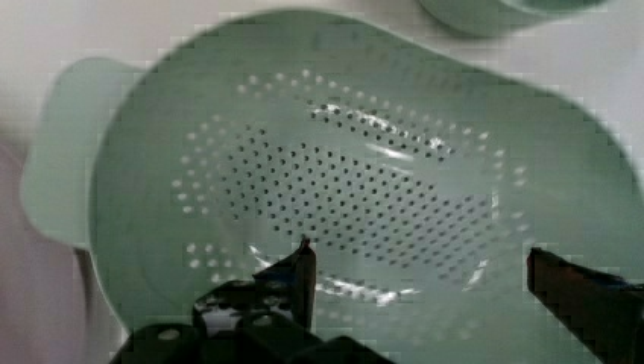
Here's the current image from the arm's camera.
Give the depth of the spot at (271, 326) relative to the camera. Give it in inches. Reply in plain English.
The distance from the camera to the spot at (271, 326) is 4.0 inches.

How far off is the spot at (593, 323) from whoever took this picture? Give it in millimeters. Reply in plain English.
In this image, the depth of the spot at (593, 323) is roughly 133 millimeters.

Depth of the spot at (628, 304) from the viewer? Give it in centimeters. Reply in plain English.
The distance from the camera to the spot at (628, 304) is 11.8 centimeters.

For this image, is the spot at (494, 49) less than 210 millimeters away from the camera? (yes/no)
No.

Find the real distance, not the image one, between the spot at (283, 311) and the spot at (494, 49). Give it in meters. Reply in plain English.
From the spot at (283, 311) to the spot at (494, 49) it is 0.244 meters.

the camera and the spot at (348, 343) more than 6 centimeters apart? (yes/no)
Yes.

